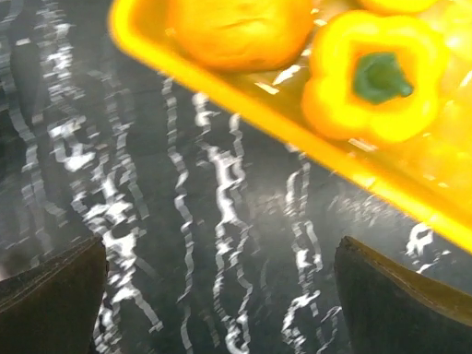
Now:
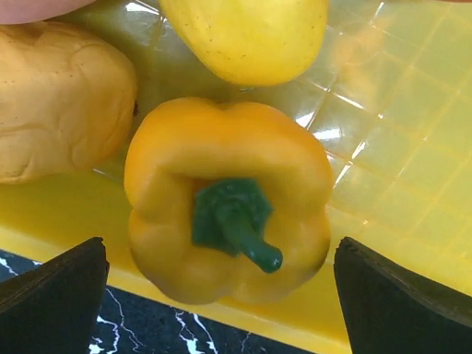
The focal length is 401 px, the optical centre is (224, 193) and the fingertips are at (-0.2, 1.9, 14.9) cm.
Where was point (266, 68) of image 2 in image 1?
out of view
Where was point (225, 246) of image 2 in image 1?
[374, 90]
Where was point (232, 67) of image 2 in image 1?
out of view
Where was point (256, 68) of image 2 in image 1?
out of view
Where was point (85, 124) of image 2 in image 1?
[287, 27]
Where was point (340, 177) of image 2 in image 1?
[443, 109]
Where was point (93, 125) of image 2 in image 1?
[290, 29]
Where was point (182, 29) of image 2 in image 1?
out of view
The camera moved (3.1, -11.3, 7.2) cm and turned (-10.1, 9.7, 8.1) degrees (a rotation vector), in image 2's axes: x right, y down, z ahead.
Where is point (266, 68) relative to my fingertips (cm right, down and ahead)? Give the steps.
In image 1: out of view, so can't triangulate
Depth by eye ≈ 13.2 cm
Right of the camera = (x − centre x) × depth / focal length = (266 − 224) × 13.2 / 401 = 1.4 cm
Down from the camera = (y − centre y) × depth / focal length = (68 − 193) × 13.2 / 401 = -4.1 cm
From the fingertips = (right, down, depth) − fingertips = (1.4, -4.1, 13.2) − (-0.2, 1.9, 14.9) = (1.6, -6.0, -1.7) cm
Between the fingers? no
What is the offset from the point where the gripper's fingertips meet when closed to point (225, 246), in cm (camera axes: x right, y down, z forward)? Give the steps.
In image 1: (374, 90)
Lens distortion: small
Corrected for the turn = (374, 90) rotated by (10.1, -9.7, -8.1) degrees = (287, 1)
Parallax in y = 1 − 246 = -245 px
Pixels from centre = 1 − 193 = -192 px
Depth = (focal length × move down − pixels from centre × move ahead) / parallax = (401 × (-11.3) − (-192) × 7.2) / (-245) = (-4531.3 − (-1382.4)) / (-245) = -3148.9 / (-245) = 12.9 cm
Right of the camera = (x − centre x) × depth / focal length = (225 − 224) × 12.9 / 401 = 0.0 cm
Down from the camera = (y − centre y) × depth / focal length = (246 − 193) × 12.9 / 401 = 1.7 cm
From the fingertips = (right, down, depth) − fingertips = (0.0, 1.7, 12.9) − (-0.2, 1.9, 14.9) = (0.2, -0.2, -2.0) cm
Between the fingers? maybe
